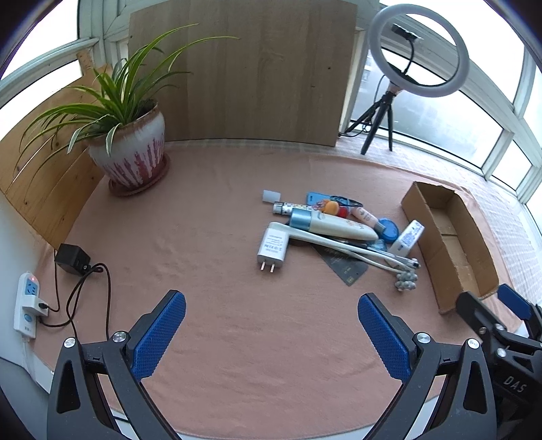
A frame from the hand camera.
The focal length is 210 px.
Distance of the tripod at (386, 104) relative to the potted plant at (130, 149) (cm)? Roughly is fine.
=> 59
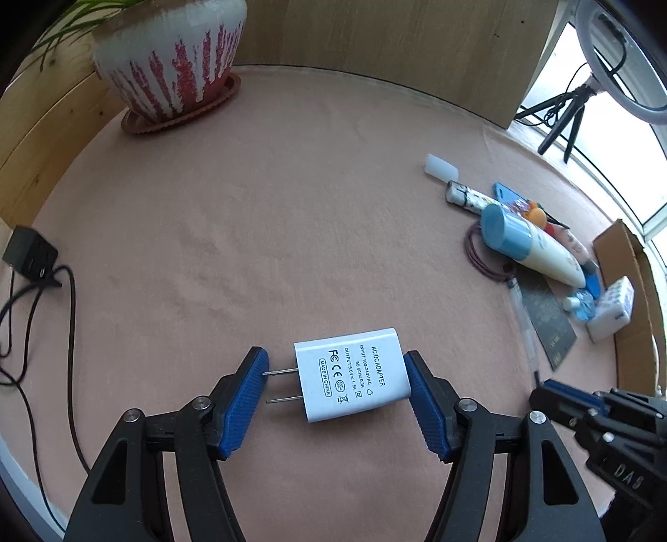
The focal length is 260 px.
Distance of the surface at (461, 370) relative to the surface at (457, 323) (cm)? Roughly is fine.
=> 3
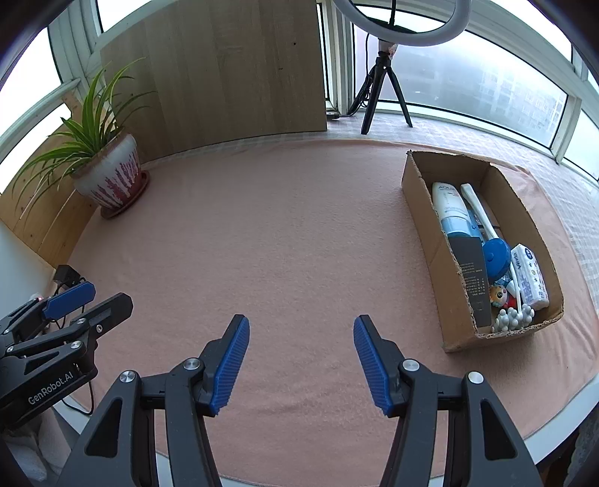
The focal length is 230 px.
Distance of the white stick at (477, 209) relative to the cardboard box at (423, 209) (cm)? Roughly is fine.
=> 10
